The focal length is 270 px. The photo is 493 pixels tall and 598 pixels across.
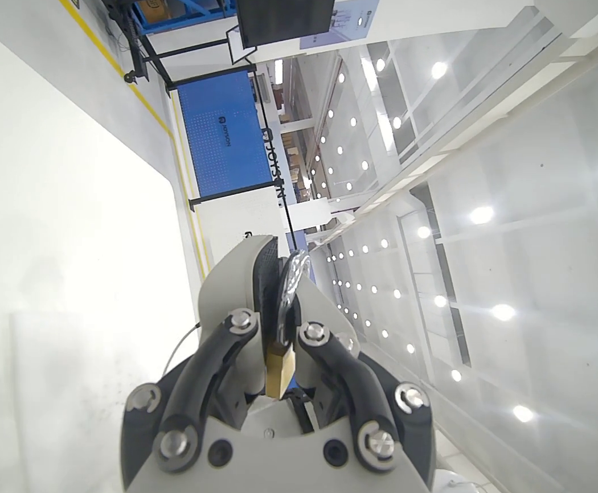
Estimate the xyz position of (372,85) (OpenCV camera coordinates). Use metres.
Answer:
(1.533, -3.345, 5.864)

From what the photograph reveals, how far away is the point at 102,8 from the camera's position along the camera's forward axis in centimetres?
188.9

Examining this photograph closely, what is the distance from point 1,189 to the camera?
23.8cm

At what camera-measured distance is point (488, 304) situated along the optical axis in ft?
14.241

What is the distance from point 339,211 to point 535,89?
14.145 ft

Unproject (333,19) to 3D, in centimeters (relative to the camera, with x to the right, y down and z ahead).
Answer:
(37.2, -245.3, 299.6)

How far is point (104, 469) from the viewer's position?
28.6 cm

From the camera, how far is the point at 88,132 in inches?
15.88

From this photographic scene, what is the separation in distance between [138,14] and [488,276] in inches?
213.14

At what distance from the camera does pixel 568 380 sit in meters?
3.306

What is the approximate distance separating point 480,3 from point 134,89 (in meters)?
3.820

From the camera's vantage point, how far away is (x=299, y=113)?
24.258ft

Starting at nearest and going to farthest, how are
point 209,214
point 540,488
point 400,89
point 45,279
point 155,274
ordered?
point 45,279 → point 155,274 → point 209,214 → point 540,488 → point 400,89

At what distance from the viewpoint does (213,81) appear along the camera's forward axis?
11.021ft

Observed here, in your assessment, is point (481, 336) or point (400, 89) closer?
point (481, 336)

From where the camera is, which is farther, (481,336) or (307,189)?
(307,189)

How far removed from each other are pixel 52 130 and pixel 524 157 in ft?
15.557

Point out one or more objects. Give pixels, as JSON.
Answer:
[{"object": "silver shackle", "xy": [292, 283]}]
